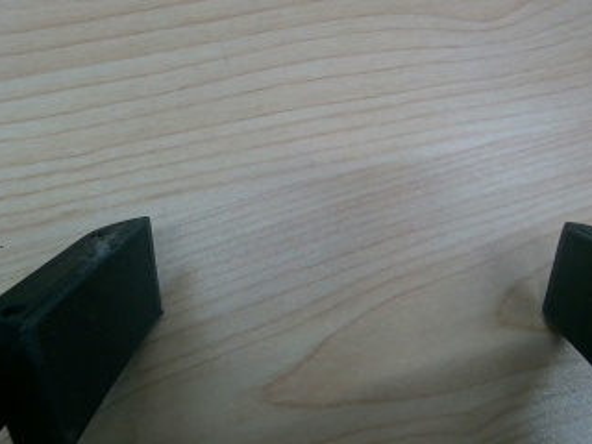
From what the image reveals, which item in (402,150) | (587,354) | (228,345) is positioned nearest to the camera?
(587,354)

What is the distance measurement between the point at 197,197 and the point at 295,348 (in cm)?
4.8

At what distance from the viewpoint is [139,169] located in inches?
4.46

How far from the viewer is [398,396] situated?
87mm

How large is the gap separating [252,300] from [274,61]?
7.8 cm

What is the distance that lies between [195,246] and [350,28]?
0.090 meters

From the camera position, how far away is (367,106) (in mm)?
121

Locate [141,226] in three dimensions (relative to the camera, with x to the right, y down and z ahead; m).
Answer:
(-0.030, 0.001, 0.080)

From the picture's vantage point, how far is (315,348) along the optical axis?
92mm

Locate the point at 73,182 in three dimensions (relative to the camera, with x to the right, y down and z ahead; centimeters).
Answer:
(-6.1, -1.1, 11.2)

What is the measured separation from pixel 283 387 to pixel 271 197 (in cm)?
4.8

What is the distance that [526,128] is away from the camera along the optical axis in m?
0.116

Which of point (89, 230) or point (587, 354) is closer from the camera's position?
point (587, 354)

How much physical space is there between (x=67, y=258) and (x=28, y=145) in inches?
2.65

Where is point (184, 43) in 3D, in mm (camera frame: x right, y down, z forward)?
(-37, -59, 133)

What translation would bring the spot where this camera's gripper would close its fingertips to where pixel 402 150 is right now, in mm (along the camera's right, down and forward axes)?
(15, -27, 2)

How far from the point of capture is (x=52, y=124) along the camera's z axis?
0.396 feet

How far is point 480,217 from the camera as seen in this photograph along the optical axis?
0.104 meters

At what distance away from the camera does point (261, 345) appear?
93mm

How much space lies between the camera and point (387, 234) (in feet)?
0.339

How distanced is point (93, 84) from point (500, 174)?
0.125 meters

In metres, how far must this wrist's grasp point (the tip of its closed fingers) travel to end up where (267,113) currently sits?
0.046

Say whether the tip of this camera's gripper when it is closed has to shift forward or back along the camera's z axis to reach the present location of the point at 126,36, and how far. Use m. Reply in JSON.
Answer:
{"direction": "forward", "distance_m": 0.024}

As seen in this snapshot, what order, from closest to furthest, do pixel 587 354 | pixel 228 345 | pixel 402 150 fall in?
1. pixel 587 354
2. pixel 228 345
3. pixel 402 150

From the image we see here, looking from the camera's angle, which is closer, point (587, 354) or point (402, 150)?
point (587, 354)

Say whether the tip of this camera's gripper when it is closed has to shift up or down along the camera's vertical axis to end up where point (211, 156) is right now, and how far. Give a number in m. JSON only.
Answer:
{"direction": "up", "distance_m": 0.025}

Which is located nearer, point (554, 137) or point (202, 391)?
point (202, 391)
